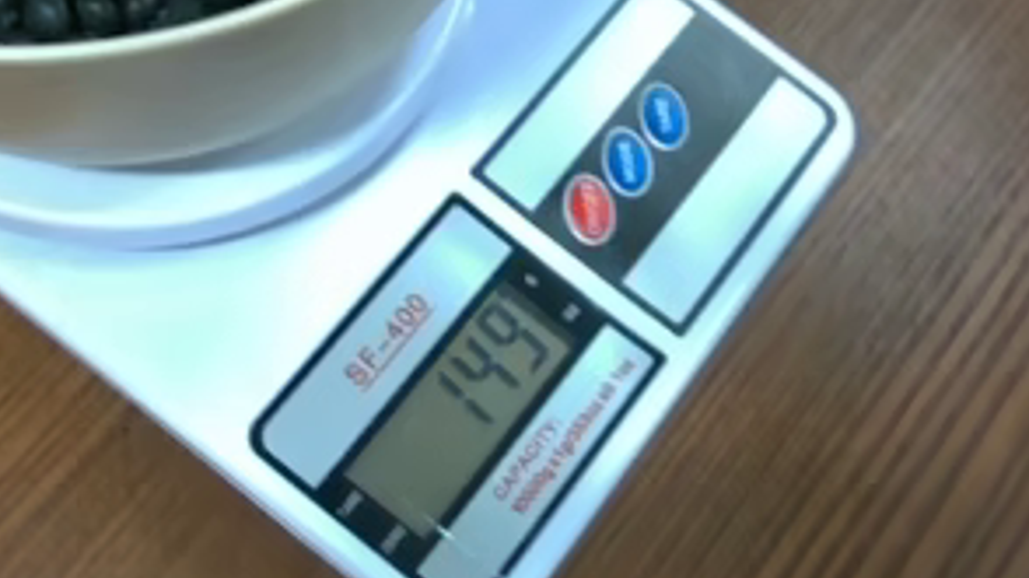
Looking at the display at [463, 404], how wide is it (centimeters)? 2.1 cm
What's the biggest dimension of the display at [463, 404] (centimeters)? 5.1 cm
Distance, the white scale at [407, 299] to the display at [463, 404] (centimeters)? 2.4 cm
